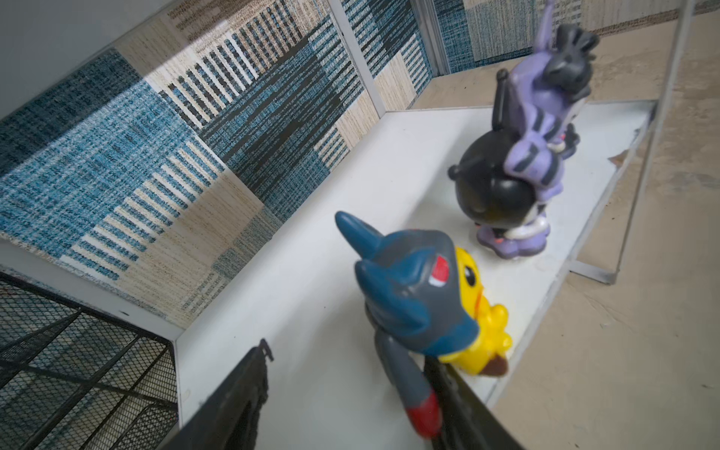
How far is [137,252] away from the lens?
349mm

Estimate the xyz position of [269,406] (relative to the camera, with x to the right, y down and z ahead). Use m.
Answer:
(-0.040, 0.093, 0.132)

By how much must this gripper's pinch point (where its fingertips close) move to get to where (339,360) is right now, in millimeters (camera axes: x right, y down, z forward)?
(-3, 17, 34)

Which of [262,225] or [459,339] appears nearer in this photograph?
[459,339]

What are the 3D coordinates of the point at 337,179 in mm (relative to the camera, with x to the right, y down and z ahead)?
(-8, -33, 241)

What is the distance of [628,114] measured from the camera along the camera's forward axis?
13.1 centimetres

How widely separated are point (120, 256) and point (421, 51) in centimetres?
72.8

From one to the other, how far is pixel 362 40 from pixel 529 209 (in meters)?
0.558

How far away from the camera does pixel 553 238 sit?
11.2cm

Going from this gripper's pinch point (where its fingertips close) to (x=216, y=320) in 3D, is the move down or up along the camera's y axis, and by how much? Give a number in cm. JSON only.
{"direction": "down", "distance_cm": 2.6}

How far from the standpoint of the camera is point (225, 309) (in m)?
0.204

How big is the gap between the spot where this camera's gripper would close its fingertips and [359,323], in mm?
41

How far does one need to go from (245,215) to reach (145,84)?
0.209 m

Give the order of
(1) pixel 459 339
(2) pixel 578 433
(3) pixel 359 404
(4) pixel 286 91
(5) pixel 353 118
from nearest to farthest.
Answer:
(1) pixel 459 339 → (3) pixel 359 404 → (2) pixel 578 433 → (4) pixel 286 91 → (5) pixel 353 118

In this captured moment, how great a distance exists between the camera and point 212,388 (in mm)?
160

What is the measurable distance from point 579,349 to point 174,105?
0.510 metres

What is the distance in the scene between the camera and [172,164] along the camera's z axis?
1.171ft

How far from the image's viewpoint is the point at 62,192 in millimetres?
293

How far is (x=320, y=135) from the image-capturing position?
50.1 centimetres

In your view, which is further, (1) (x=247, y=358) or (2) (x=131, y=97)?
(2) (x=131, y=97)

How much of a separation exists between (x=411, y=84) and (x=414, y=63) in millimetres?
48

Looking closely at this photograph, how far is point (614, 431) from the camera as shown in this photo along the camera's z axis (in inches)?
6.80

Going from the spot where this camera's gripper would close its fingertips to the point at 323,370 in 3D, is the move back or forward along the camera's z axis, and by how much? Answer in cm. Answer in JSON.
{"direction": "forward", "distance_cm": 3.5}

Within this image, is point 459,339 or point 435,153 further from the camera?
point 435,153

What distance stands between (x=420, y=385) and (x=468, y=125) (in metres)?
0.178

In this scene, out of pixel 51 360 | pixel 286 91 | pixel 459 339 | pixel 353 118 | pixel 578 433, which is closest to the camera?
pixel 459 339

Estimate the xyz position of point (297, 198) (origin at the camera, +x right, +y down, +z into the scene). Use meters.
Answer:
(-0.094, -0.033, 0.491)
